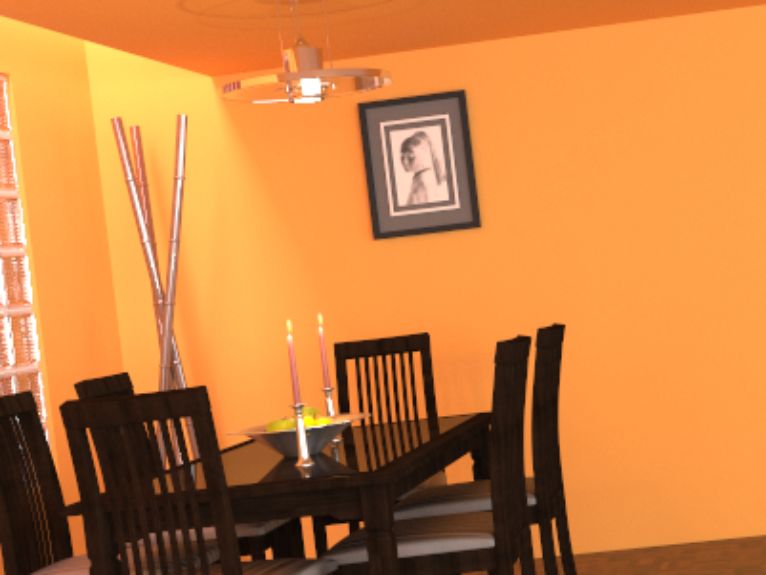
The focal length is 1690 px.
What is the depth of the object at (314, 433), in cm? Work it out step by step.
Opposite edges: (240, 430), (352, 424)
Physical size: about 26.3 cm
Size in pixels = sqrt((352 - 240)^2 + (430 - 424)^2) = 112 px
Distance = focal length * physical size / size in pixels = 1690 * 26.3 / 112 = 396.8 cm
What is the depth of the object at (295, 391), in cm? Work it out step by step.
Opposite edges: (290, 323), (304, 468)
Physical size: about 31.9 cm
Size in pixels = sqrt((304 - 290)^2 + (468 - 323)^2) = 146 px
Distance = focal length * physical size / size in pixels = 1690 * 31.9 / 146 = 369.3 cm
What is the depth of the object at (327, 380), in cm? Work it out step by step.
Opposite edges: (319, 314), (332, 419)
Physical size: about 26.6 cm
Size in pixels = sqrt((332 - 319)^2 + (419 - 314)^2) = 106 px
Distance = focal length * physical size / size in pixels = 1690 * 26.6 / 106 = 424.1 cm
